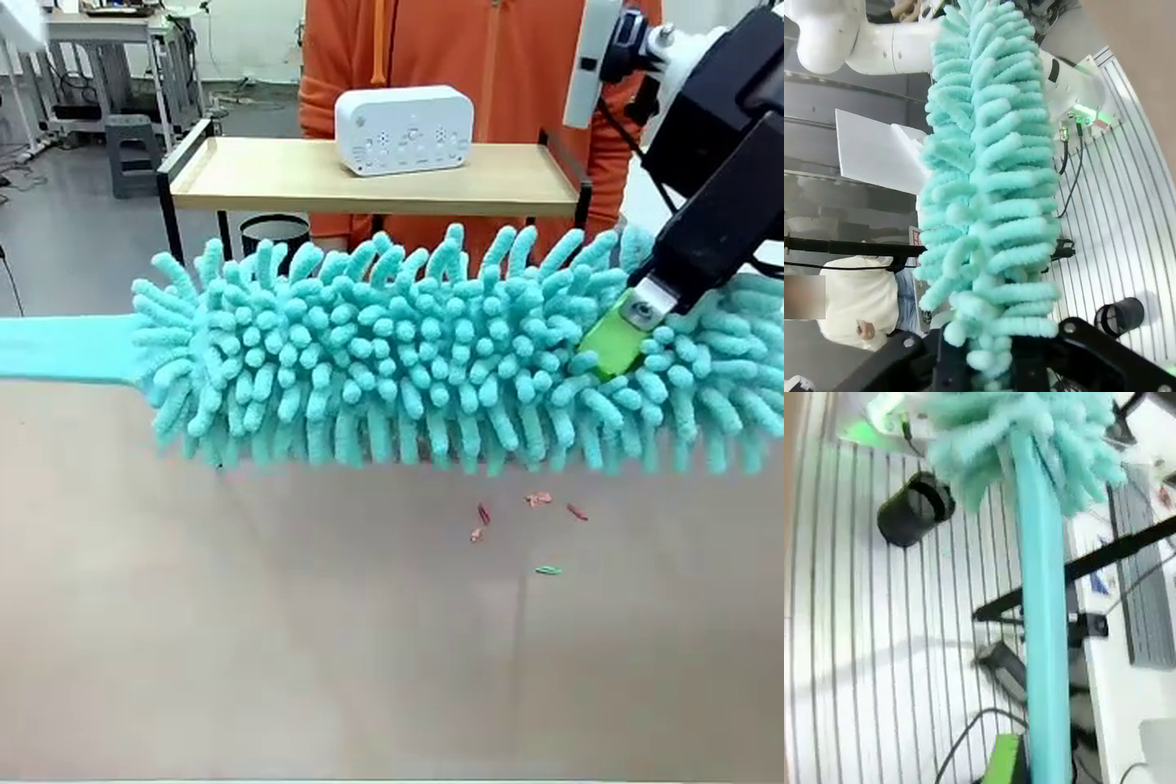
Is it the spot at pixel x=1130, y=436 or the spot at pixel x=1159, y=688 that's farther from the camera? The spot at pixel x=1130, y=436.
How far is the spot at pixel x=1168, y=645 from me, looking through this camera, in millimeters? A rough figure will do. 961 millimeters.
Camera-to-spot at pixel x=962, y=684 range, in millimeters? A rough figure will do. 791 millimeters.
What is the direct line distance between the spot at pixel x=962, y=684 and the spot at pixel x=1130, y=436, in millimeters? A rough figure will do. 675 millimeters.
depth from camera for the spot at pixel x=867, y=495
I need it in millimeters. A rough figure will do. 795 millimeters.
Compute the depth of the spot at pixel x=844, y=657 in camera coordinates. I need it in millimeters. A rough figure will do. 690 millimeters.
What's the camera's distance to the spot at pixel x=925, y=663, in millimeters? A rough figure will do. 766 millimeters.
